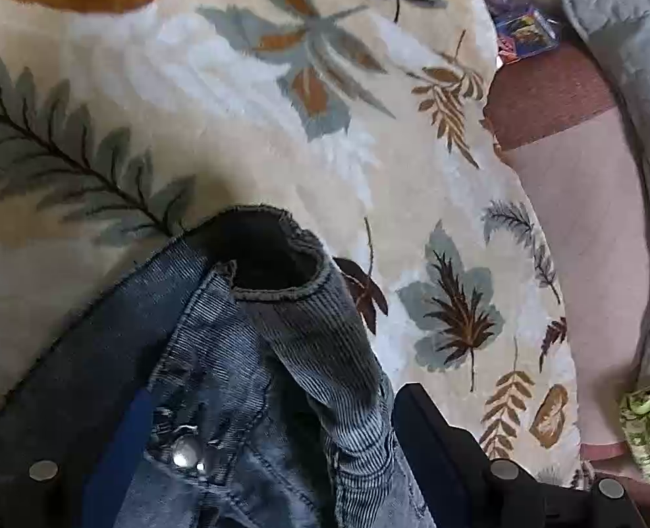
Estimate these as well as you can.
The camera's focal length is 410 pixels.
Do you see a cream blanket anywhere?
yes
